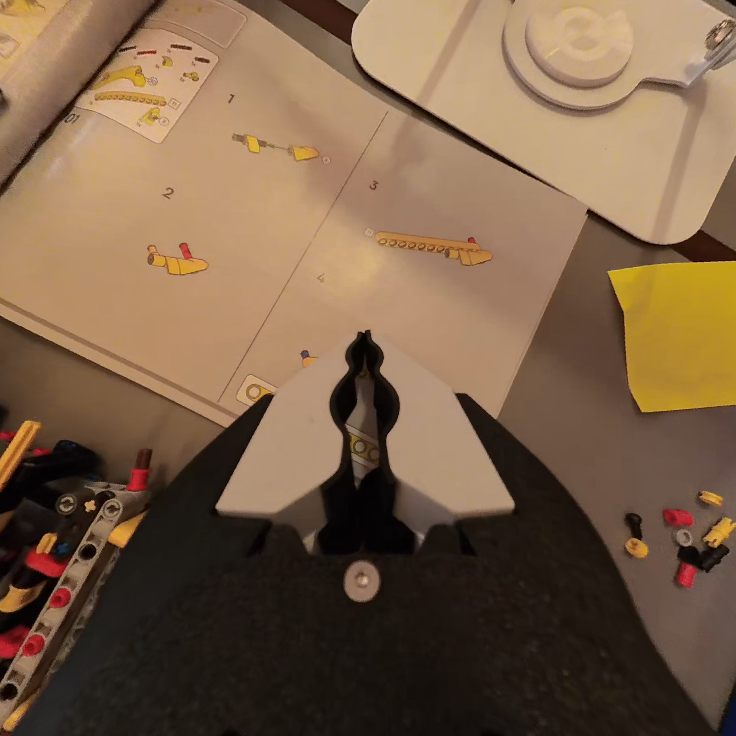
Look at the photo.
Prompt: How far is point <240, 403> away from point <281, 326>? (in centimeters) Roughly is fine. Digits only.
Response: 4

Prompt: What distance is point <164, 475> from the camera at? (in centimeters) Roughly is fine. Digits only.
Response: 14

Prompt: Along the viewing direction, how far away is point <350, 245>? (in centimeters) Roughly is fine. Digits only.
Response: 16

Prompt: What's the z-distance of point <559, 324> from the camera? (in centimeters) Roughly is fine. Digits only.
Response: 16

Prompt: Which object lies further away from the lens, point <605, 147> or point <281, 326>?
Response: point <605, 147>

